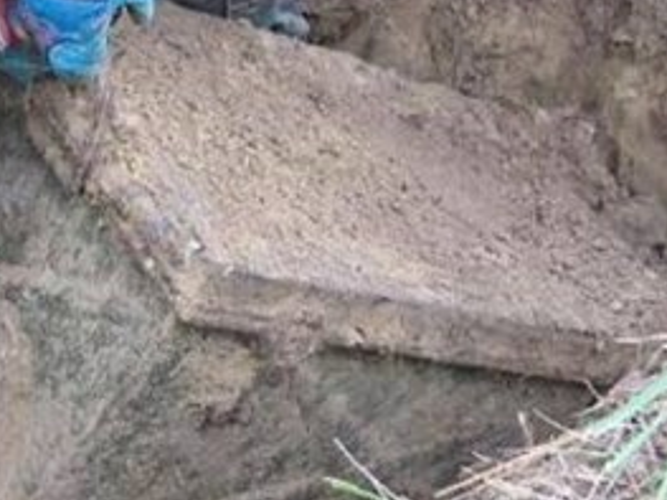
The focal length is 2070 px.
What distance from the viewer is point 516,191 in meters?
3.31

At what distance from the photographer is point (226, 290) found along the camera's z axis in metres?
2.67

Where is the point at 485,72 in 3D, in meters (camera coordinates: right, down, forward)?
(0.27, -0.32, 3.70)

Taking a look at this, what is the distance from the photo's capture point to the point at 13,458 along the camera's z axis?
282 centimetres

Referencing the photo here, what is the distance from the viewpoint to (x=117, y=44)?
2.92 metres

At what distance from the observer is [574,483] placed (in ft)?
7.33

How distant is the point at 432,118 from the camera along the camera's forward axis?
10.9ft

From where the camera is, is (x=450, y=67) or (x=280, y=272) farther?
(x=450, y=67)

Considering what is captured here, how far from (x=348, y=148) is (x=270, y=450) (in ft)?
1.58

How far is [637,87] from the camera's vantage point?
144 inches

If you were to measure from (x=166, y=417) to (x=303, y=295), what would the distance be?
0.25 m

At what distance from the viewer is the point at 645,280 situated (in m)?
3.30

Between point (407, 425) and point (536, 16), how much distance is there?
1.03 m

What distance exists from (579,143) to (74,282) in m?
1.10

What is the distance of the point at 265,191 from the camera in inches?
113

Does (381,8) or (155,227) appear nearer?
(155,227)

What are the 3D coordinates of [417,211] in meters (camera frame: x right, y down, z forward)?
(0.12, -0.06, 3.06)

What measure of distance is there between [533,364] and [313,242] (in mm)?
406

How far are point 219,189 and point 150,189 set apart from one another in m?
0.11

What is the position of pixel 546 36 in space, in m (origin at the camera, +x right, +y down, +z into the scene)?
(0.38, -0.38, 3.72)

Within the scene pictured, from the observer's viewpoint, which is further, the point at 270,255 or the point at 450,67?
the point at 450,67
